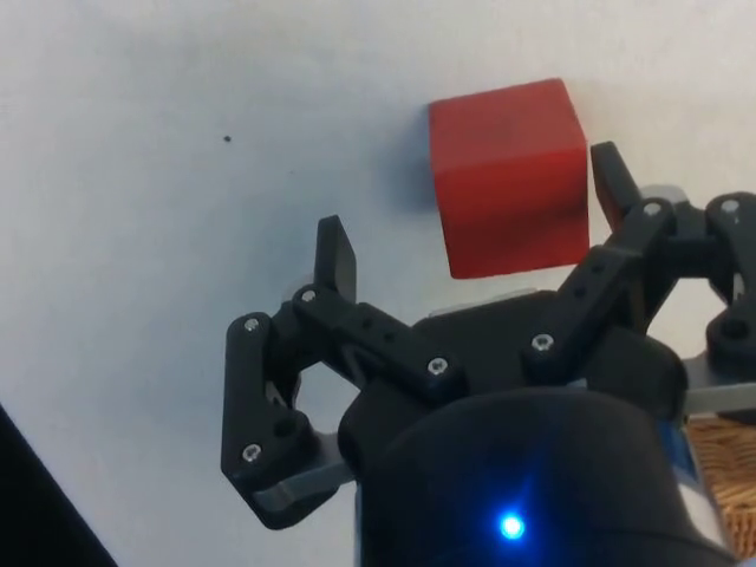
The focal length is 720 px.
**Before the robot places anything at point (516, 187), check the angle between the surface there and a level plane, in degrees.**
2

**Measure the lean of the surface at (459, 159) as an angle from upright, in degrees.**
2

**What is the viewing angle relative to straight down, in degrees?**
39

